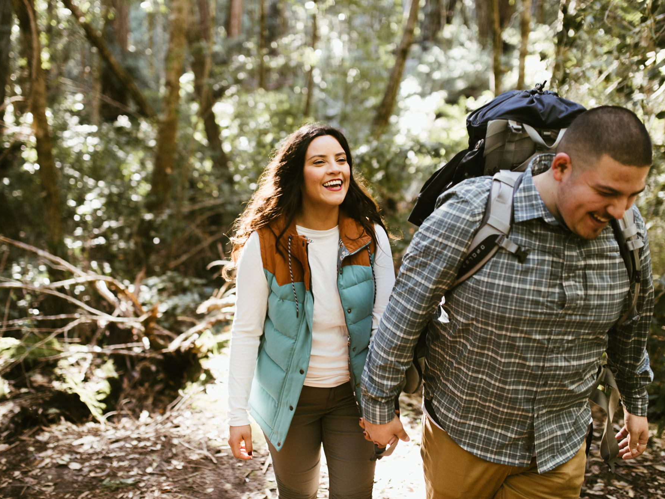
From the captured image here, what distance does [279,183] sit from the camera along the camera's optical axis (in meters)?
2.13

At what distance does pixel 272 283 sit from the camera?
1958 mm

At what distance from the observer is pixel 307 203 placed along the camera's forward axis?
2.13 meters

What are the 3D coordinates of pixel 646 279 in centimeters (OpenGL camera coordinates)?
(109, -10, -169)

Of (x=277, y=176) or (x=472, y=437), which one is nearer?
(x=472, y=437)

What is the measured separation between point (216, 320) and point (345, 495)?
3.09 meters

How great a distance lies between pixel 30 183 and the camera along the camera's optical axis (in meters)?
7.27

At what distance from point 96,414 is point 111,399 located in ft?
1.01

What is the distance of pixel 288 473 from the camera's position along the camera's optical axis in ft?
6.74

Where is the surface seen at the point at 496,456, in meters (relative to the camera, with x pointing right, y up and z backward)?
(0.54, -0.69, -1.61)

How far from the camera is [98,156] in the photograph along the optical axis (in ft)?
24.6

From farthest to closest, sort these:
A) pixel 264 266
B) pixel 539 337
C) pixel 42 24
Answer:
pixel 42 24
pixel 264 266
pixel 539 337

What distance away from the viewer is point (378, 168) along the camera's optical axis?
18.9 ft

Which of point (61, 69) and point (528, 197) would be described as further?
point (61, 69)

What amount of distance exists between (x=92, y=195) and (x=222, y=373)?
3778mm

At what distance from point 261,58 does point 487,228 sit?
28.5 ft

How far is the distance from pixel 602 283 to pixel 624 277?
12 cm

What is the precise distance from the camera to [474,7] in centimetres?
1302

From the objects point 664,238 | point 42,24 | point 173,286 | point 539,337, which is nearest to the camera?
point 539,337

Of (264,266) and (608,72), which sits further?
(608,72)

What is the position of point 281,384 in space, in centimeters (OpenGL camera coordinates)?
(-21, -56, -198)

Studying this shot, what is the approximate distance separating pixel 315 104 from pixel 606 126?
10.2 m

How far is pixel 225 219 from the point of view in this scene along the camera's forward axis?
7.66 metres
